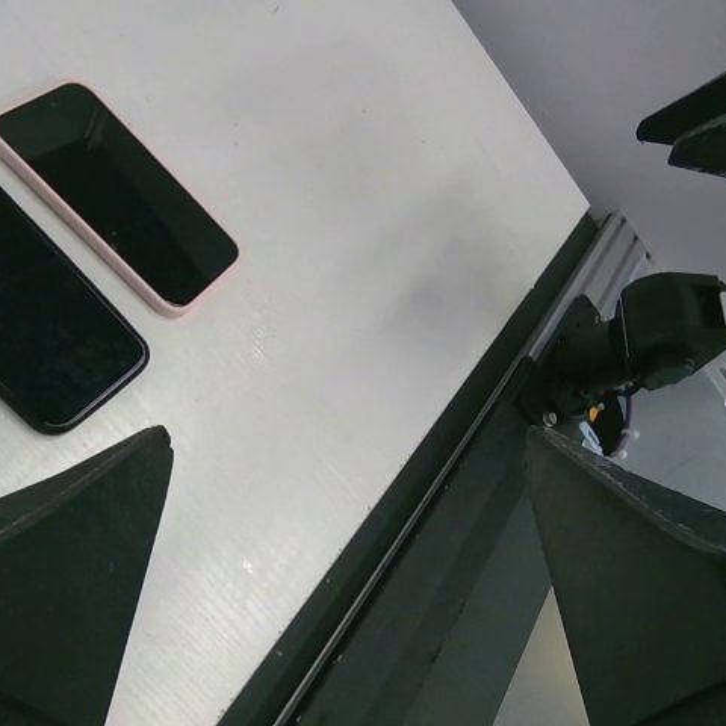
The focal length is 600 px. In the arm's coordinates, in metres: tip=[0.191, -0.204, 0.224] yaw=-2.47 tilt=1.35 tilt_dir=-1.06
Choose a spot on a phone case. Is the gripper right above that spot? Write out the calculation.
Phone case: at (173, 310)
Going straight down, the gripper lands at: (108, 536)
Gap right in the picture ≈ 0.013 m
Gap up in the picture ≈ 0.131 m
Picture right, in the arm's axes = (cos(yaw), sin(yaw)) = (cos(-2.47), sin(-2.47)) = (-0.783, -0.622)
Picture up, in the arm's axes = (-sin(yaw), cos(yaw)) = (0.622, -0.783)
Move = gap right × picture right + gap up × picture up = 0.013 × (-0.783, -0.622) + 0.131 × (0.622, -0.783) = (0.071, -0.111) m
Goal = tip + move = (0.191, -0.204) + (0.071, -0.111) = (0.262, -0.315) m
Distance to move = √(0.071² + (-0.111)²) = 0.132 m
Lined up (within 0.02 m)? 0.132 ≥ 0.02, so no
